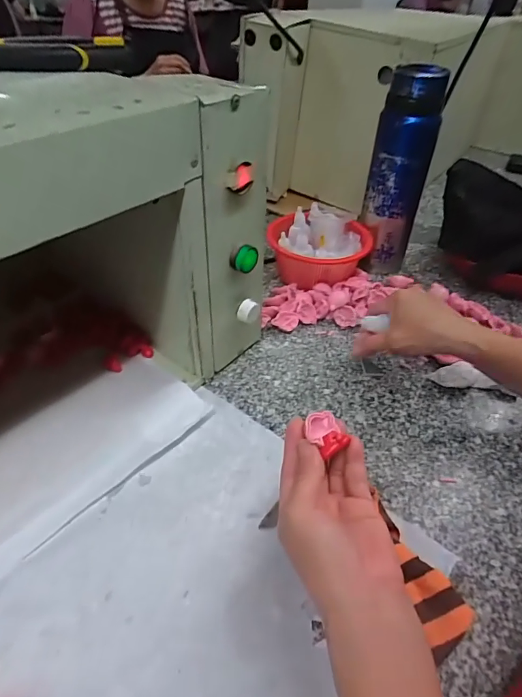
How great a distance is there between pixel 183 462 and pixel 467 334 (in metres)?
0.305

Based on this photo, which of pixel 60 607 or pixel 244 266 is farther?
pixel 244 266

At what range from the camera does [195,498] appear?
392mm

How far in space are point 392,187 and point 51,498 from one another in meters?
0.555

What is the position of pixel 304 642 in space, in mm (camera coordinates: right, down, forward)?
(31, 211, 313)

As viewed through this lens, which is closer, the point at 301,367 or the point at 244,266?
the point at 244,266

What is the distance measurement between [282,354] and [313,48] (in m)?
0.496

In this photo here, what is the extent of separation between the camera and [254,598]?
1.096 ft

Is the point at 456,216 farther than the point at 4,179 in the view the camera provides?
Yes

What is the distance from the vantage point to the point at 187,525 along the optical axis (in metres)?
0.373

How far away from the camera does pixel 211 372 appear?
19.90 inches

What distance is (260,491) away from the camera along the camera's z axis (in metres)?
0.402

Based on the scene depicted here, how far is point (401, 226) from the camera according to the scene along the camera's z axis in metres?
0.641

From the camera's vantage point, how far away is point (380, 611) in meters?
0.240

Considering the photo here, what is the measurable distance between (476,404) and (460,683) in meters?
0.280

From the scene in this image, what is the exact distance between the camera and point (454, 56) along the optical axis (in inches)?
27.00

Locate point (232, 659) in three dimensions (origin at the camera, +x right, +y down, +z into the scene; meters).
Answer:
(-0.020, 0.216, 0.303)

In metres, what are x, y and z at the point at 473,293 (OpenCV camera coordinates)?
(0.326, -0.084, 0.666)

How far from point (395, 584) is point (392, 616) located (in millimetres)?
17

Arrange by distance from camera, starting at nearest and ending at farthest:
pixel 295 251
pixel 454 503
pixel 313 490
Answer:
pixel 313 490
pixel 454 503
pixel 295 251

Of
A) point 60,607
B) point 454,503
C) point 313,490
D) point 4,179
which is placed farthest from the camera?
point 454,503

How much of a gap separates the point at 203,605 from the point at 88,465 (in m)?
0.159

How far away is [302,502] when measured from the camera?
278 millimetres
